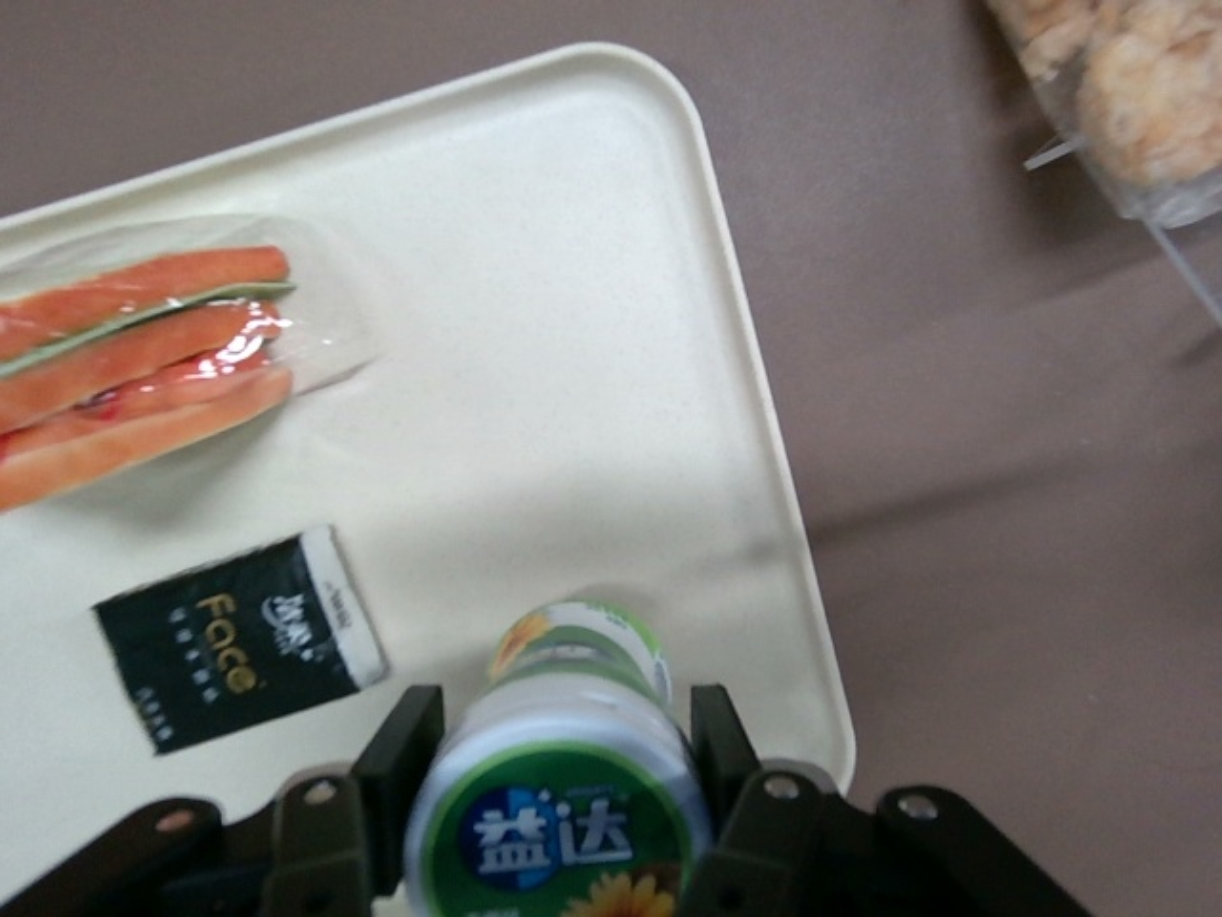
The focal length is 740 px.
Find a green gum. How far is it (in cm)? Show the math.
Pixel: (564, 767)
Endpoints: (434, 759), (692, 759)
Apparent size = 692 - 434 = 258 px
Physical size: about 4.4 cm
Distance = focal length * physical size / apparent size = 740 * 4.4 / 258 = 12.6 cm
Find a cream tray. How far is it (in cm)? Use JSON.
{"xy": [575, 383], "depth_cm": 24.4}
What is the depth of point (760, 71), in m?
0.23
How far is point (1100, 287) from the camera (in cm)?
23.6
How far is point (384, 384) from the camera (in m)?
0.25
